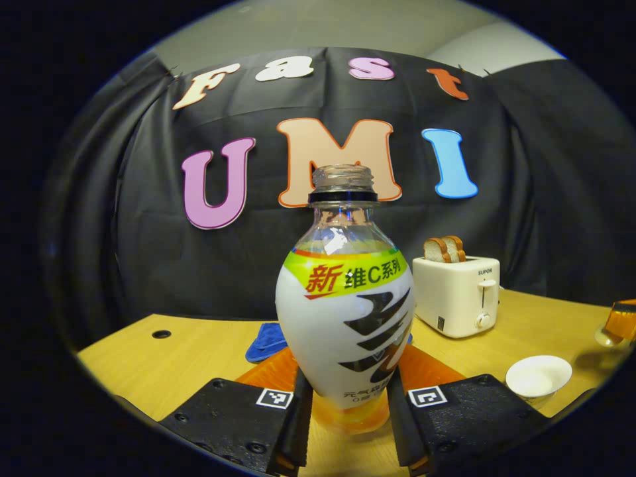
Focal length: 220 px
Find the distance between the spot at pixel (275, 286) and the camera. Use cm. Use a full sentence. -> From where the picture was taken, the spot at pixel (275, 286) is about 66.8 centimeters away.
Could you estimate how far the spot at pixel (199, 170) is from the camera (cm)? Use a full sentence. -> The distance from the camera to the spot at pixel (199, 170) is 66.9 centimeters.
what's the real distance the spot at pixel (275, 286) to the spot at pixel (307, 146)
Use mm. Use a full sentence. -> The Euclidean distance from the spot at pixel (275, 286) to the spot at pixel (307, 146) measures 526 millimeters.
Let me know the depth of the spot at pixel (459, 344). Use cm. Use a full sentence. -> The spot at pixel (459, 344) has a depth from the camera of 28.9 centimeters.
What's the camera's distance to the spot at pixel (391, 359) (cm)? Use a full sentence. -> The camera sees the spot at pixel (391, 359) at a depth of 7.7 centimeters.
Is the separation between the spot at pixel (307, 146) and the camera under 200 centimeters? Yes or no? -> Yes
